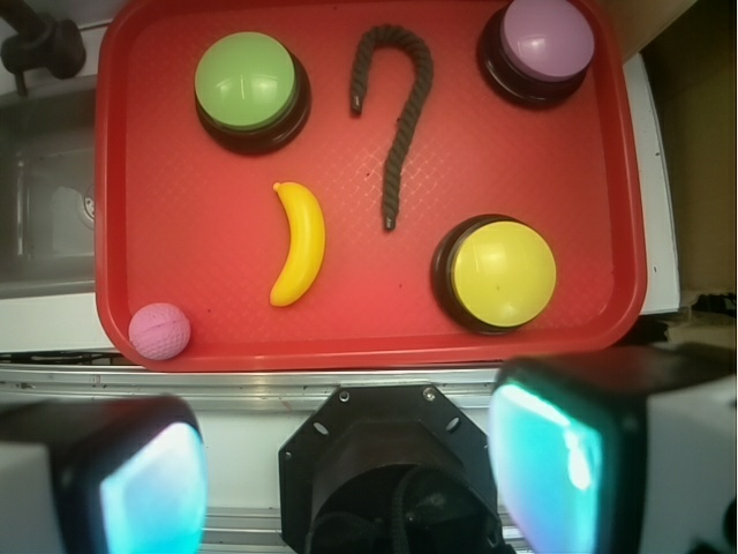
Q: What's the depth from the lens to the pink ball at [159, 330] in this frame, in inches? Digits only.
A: 9.9
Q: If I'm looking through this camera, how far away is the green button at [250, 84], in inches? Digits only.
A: 9.9
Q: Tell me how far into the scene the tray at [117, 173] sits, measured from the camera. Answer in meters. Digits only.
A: 0.275
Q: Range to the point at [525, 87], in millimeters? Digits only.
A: 278
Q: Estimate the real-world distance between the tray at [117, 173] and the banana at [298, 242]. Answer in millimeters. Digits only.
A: 149
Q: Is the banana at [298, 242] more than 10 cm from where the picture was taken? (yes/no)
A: yes
